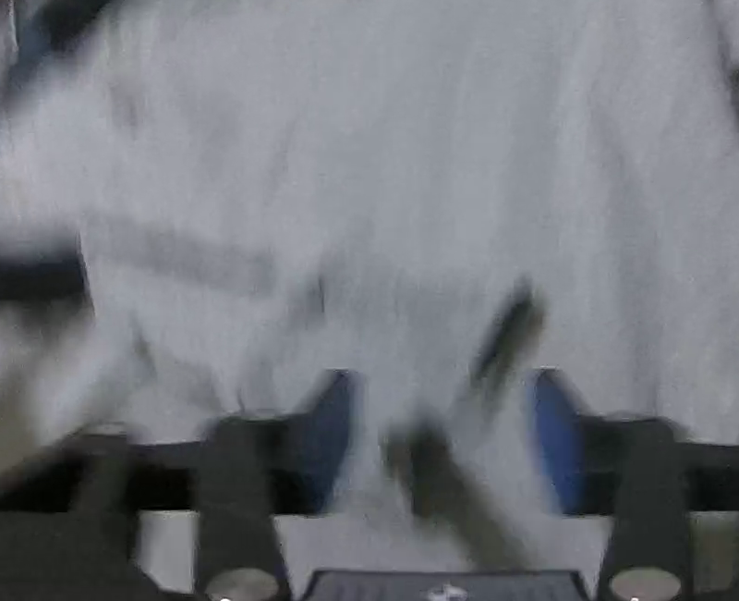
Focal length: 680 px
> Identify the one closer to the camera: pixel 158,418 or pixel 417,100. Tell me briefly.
Pretty sure it's pixel 158,418.
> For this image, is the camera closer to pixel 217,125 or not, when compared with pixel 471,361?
no
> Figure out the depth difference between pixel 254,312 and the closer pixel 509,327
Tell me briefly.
By about 47 millimeters.
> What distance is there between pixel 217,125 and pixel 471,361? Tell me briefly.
Estimated: 216 millimeters.
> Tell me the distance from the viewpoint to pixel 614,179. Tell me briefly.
Pixel 614,179 sits about 215 millimeters away.
